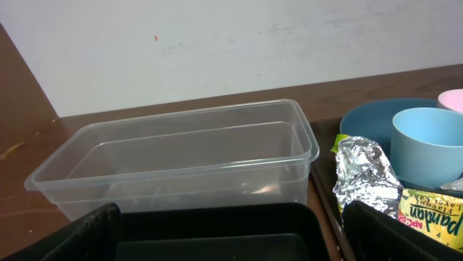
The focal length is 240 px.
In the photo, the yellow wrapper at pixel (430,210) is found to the right of the gripper.
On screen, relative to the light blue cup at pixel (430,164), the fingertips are lower.
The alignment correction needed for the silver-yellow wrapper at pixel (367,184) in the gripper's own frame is 141 mm to the right and 86 mm down.
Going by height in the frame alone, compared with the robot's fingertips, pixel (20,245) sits lower.
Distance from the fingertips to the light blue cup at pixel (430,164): 238 mm.
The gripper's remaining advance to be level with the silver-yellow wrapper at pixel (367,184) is 125 mm.
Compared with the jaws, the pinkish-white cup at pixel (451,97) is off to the right.
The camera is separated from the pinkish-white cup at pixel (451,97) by 286 mm.
